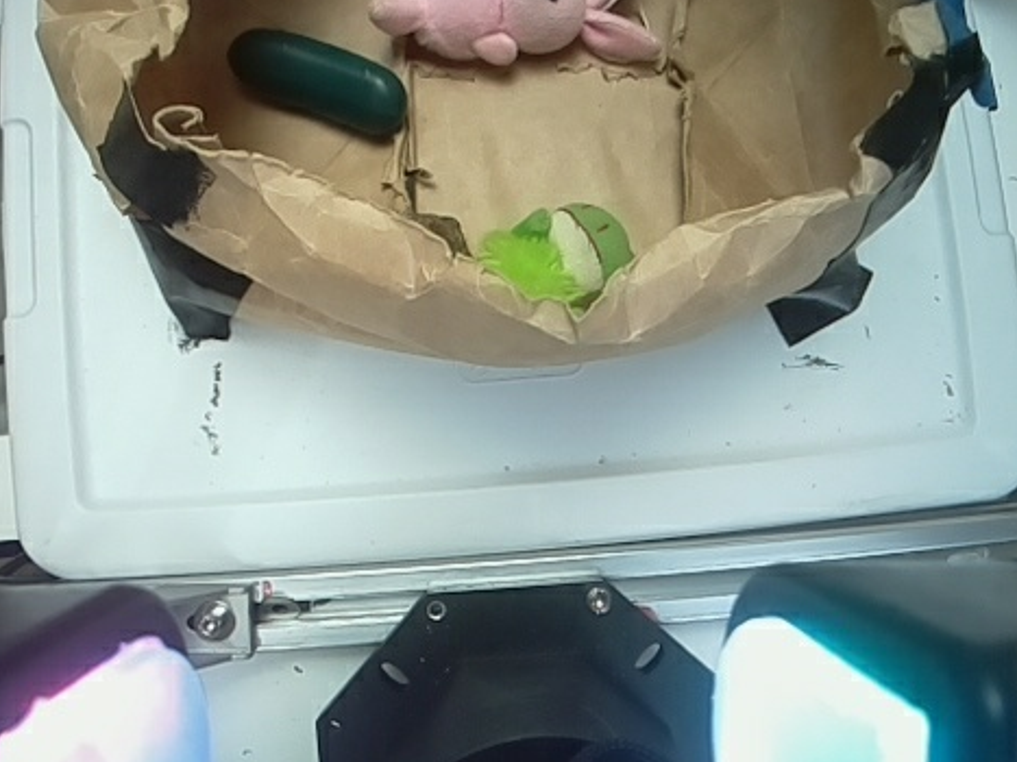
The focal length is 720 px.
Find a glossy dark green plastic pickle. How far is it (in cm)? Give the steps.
Pixel: (319, 83)
Edge pixels: (306, 116), (331, 44)
Apparent size = √((331 - 306)² + (116 - 44)²) = 76 px
Actual size ≈ 2.8 cm
Depth = focal length · actual size / apparent size = 720 · 2.8 / 76 = 26.5 cm
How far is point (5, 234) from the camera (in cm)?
29.3
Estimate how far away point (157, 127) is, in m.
0.160
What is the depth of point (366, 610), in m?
0.278
